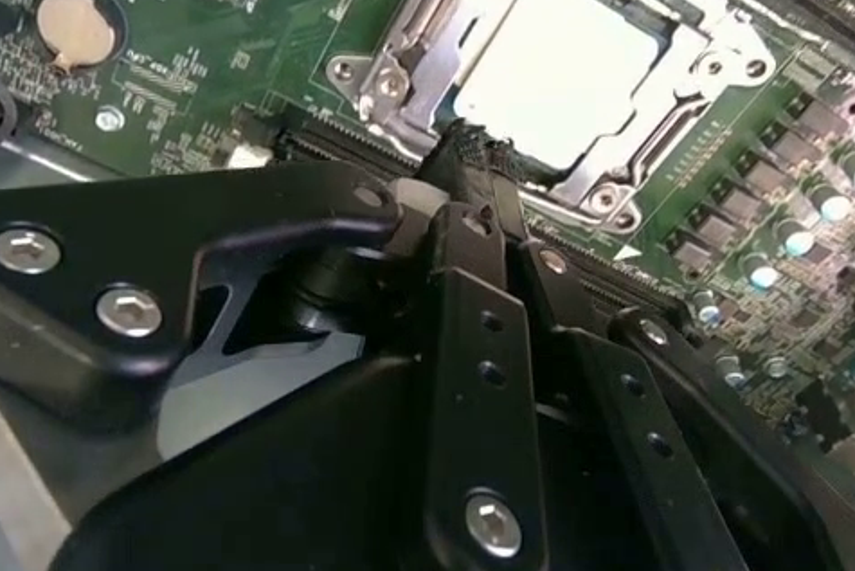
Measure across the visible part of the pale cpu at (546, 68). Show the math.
True size ≈ 4.3 cm
Edges: (494, 36), (628, 118)
Size in pixels = √((628 - 494)² + (118 - 36)²) = 157 px
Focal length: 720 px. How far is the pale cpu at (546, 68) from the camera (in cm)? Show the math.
Depth = focal length · true size / size in pixels = 720 · 4.3 / 157 = 19.7 cm
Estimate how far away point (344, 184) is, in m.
0.11
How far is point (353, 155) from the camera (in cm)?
20.3
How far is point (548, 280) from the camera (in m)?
0.12
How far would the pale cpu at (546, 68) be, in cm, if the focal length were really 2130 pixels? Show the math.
Depth = focal length · true size / size in pixels = 2130 · 4.3 / 157 = 58.3 cm
